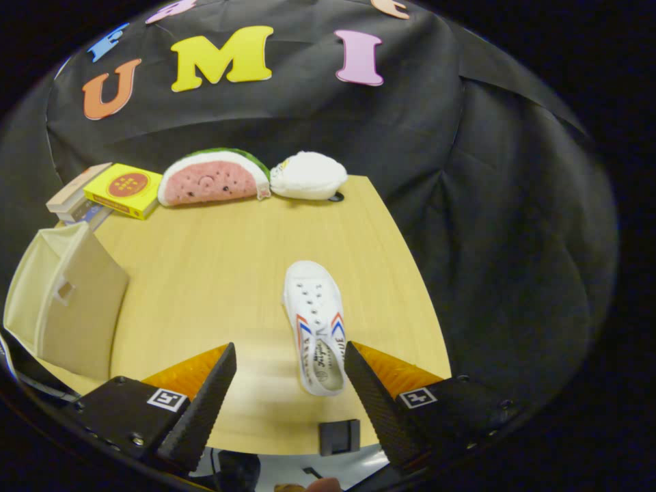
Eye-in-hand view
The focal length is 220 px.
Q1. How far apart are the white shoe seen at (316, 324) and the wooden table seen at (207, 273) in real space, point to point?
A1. 9.0 in

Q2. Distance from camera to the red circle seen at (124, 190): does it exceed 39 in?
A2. Nope

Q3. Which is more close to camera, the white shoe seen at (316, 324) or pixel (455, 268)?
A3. The white shoe seen at (316, 324)

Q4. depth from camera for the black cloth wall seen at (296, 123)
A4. 25.8 in

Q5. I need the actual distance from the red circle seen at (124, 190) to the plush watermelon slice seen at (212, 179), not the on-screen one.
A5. 11.8 in

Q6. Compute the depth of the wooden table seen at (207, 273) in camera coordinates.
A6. 13.7 in

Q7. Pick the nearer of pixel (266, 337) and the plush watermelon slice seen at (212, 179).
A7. Pixel (266, 337)

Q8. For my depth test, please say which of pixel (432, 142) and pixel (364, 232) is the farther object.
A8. Pixel (432, 142)

